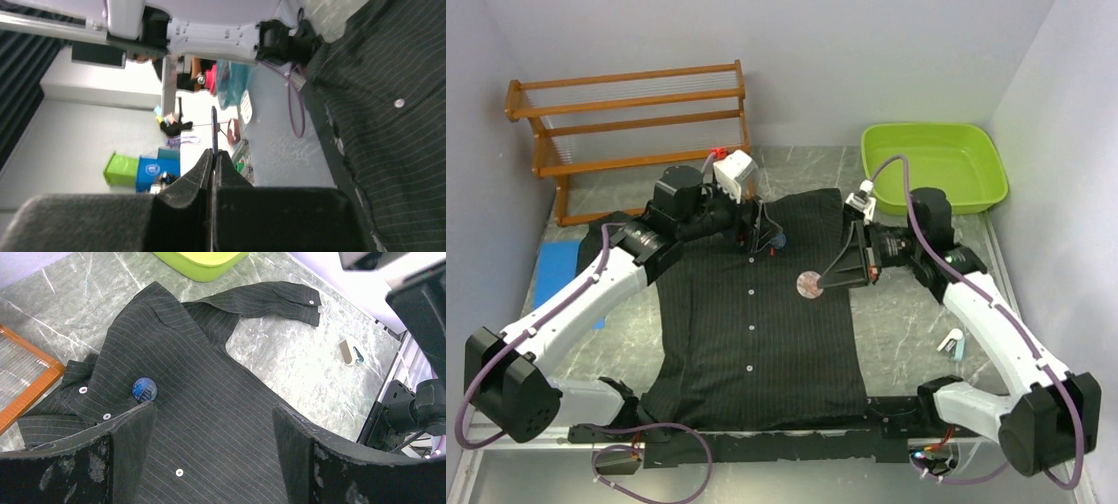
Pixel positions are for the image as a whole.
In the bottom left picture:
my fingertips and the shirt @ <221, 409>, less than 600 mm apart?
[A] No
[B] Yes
[B] Yes
